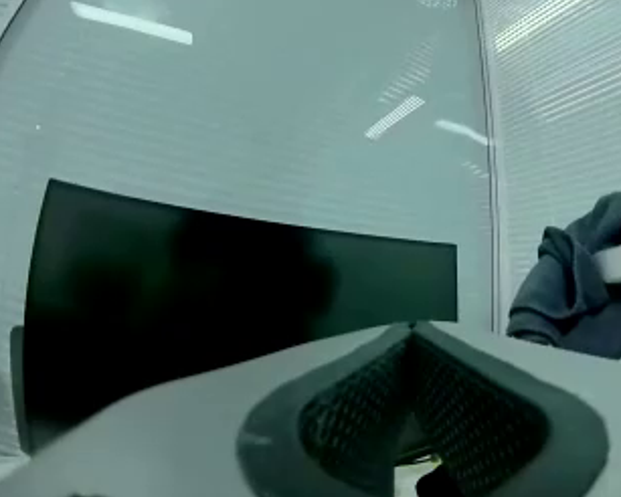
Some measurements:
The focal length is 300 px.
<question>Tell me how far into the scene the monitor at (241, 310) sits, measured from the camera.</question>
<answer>That's 41.9 centimetres.</answer>
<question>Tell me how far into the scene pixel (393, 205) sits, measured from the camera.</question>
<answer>That's 69.7 centimetres.</answer>
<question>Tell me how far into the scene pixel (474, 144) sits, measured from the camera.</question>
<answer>That's 78.4 centimetres.</answer>
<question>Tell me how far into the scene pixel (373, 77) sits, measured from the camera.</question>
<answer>That's 68.3 centimetres.</answer>
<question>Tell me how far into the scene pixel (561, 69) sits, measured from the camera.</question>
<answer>That's 54.7 centimetres.</answer>
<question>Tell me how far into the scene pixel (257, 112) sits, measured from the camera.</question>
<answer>That's 60.5 centimetres.</answer>
